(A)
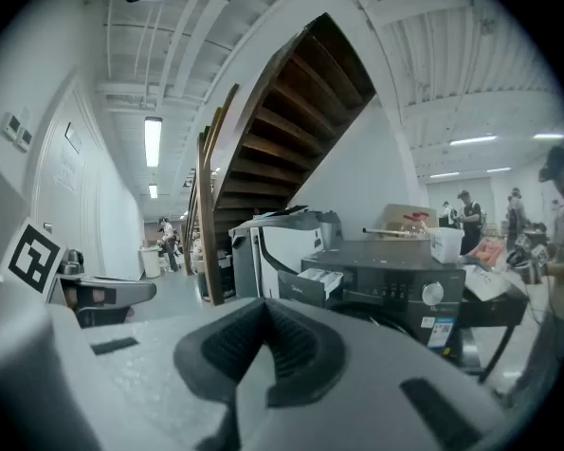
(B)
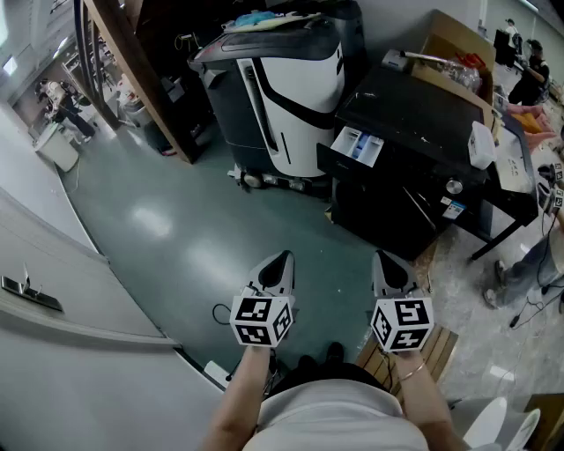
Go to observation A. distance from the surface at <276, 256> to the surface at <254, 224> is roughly 0.9 ft
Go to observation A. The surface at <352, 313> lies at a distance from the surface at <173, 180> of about 12.6 ft.
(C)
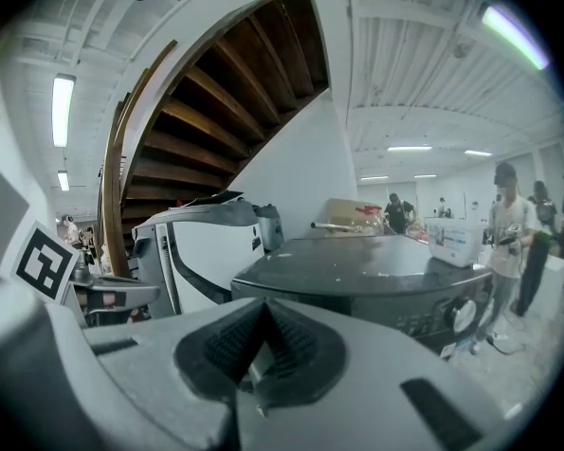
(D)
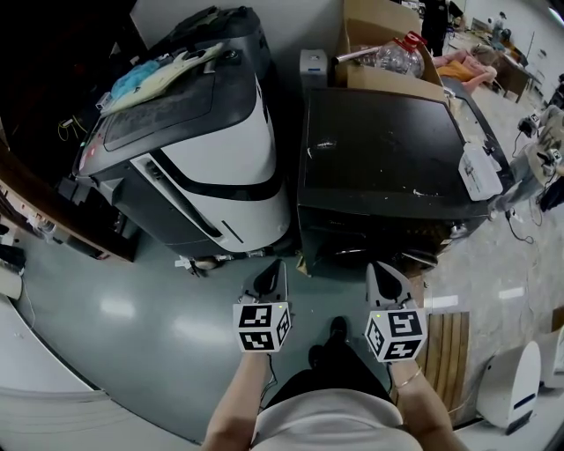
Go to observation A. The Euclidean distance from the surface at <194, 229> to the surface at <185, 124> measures 5.5 ft.
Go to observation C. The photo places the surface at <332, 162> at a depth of 5.2 ft.
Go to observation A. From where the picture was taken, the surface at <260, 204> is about 6.7 ft away.
